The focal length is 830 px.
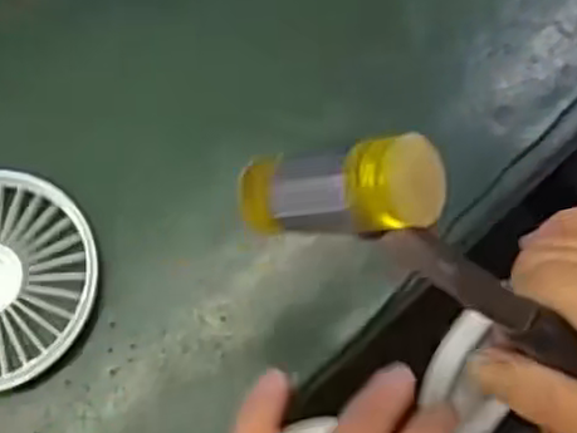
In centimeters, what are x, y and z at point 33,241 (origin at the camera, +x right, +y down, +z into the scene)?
(-10.3, 1.0, 33.5)

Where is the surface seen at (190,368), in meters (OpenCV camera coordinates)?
(-0.038, 0.059, 0.328)

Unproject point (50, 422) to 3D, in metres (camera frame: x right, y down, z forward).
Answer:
(-0.091, 0.079, 0.324)

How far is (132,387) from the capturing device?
327 mm

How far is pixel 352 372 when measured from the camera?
336 mm

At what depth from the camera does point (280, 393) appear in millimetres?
308

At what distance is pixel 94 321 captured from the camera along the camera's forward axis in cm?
33.5

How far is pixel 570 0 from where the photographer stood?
1.260 feet

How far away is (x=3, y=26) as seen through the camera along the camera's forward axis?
37.7 cm

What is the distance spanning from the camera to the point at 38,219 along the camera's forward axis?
1.111 feet

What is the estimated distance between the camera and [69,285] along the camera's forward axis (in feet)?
1.082

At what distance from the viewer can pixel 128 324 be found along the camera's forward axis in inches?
13.22
